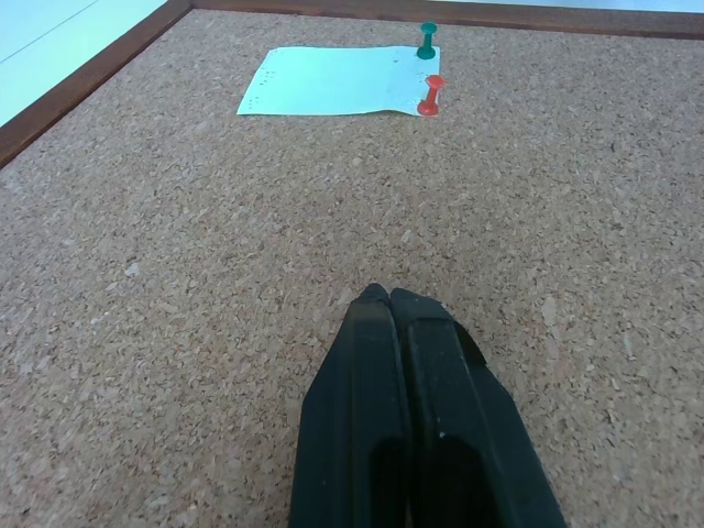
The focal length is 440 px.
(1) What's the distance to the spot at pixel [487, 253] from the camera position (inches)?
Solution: Estimated at 4.5 in.
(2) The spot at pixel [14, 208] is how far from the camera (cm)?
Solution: Around 14.1 cm.
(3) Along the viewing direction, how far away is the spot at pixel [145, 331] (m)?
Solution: It's about 0.108 m away.
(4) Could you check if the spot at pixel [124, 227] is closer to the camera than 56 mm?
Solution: No
